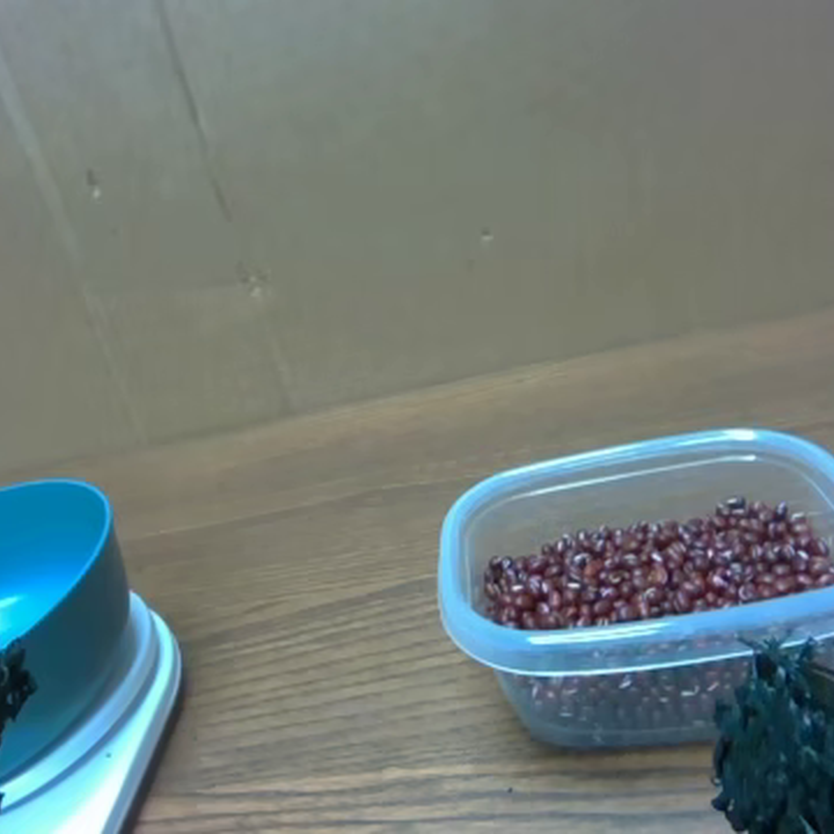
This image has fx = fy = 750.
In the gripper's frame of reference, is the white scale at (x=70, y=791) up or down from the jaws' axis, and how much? Down by 19.8 cm.
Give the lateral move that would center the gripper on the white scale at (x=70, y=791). Left by 12.7 cm.
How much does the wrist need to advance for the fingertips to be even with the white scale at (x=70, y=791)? 14.3 cm.
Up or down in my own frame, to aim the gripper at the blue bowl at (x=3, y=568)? Down.
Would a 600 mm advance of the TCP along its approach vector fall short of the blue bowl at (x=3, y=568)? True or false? False.
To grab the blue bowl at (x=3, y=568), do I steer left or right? Left.
